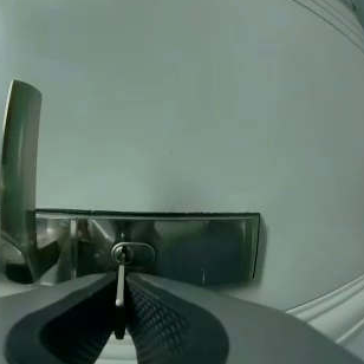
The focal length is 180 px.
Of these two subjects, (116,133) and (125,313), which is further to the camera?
(116,133)

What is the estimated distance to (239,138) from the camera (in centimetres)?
18.9

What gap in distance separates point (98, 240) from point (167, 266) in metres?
0.064

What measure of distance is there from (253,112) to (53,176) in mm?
217

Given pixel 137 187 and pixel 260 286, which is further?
pixel 260 286

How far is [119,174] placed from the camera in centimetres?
15.0

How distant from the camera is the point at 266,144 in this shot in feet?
0.652

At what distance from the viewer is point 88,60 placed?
0.492ft

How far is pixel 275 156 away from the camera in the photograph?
0.660ft

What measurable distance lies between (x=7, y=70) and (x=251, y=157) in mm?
288

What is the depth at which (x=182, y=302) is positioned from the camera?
0.222 feet

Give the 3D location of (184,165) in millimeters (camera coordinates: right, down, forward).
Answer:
(3, -16, 169)

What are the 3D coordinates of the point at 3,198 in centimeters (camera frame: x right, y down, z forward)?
(-9.8, 0.9, 6.7)

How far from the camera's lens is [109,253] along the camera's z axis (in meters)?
0.132

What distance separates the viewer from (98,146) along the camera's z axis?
5.76 inches

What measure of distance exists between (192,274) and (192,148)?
0.381 ft
